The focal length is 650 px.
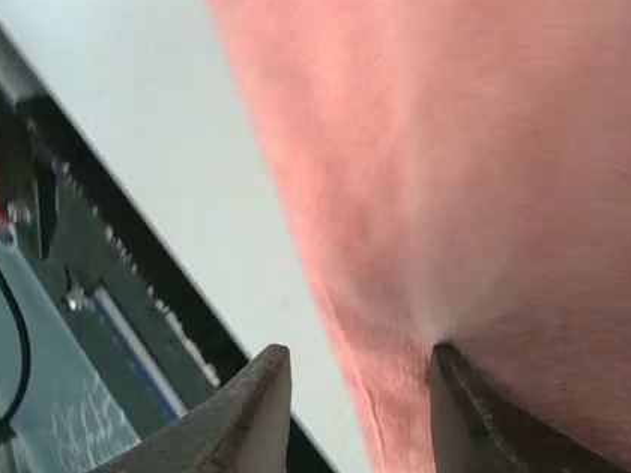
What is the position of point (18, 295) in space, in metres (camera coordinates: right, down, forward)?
(-0.202, 0.041, 0.457)

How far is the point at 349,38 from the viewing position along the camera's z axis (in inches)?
5.43

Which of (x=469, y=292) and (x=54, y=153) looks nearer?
(x=469, y=292)

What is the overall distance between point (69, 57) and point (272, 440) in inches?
8.37

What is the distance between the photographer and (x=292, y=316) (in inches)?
7.99

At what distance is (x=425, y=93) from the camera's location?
12.7cm

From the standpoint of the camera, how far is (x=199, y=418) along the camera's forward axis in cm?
9.9

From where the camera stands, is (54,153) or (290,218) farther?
(54,153)

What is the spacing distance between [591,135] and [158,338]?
233 millimetres

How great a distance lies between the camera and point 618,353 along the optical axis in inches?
4.36

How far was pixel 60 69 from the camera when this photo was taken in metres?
0.286

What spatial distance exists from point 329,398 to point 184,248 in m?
0.084

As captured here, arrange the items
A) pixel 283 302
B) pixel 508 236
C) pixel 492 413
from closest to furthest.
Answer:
pixel 492 413 → pixel 508 236 → pixel 283 302

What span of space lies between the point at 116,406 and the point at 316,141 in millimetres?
268

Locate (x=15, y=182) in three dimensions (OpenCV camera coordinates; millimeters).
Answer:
(-157, -28, 357)

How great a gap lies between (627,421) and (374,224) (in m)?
0.067

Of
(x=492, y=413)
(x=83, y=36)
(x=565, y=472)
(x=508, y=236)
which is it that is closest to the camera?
(x=565, y=472)

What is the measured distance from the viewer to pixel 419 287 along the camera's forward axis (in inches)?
5.64

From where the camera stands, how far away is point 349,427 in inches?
7.84

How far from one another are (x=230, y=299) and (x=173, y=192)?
4.4 centimetres

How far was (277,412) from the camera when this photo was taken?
12.0cm

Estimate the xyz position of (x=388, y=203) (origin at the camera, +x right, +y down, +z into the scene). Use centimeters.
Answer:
(1.6, -0.7, 14.2)

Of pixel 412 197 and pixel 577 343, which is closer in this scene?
pixel 577 343
